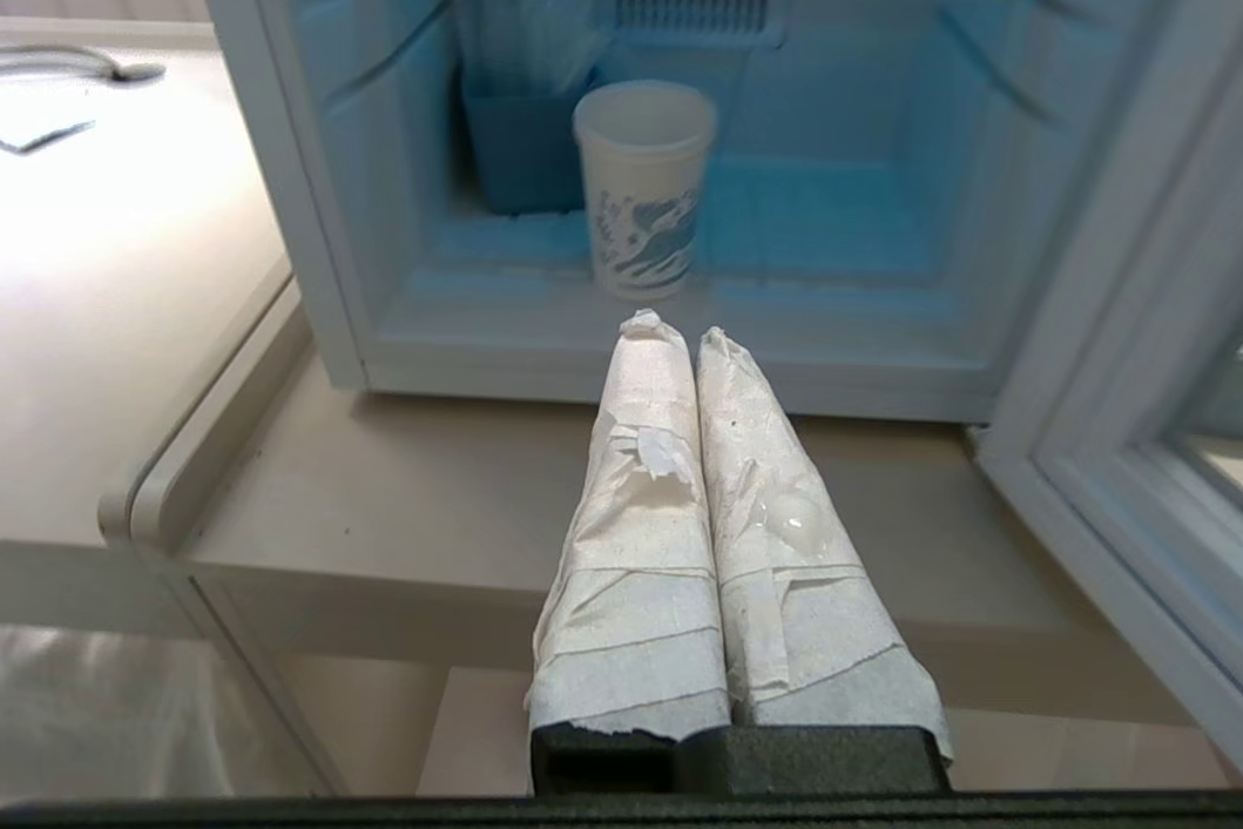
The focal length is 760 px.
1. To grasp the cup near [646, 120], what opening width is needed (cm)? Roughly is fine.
Maybe 6 cm.
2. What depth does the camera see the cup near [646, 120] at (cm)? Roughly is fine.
Roughly 40 cm from the viewpoint.
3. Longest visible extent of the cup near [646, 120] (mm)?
around 113 mm
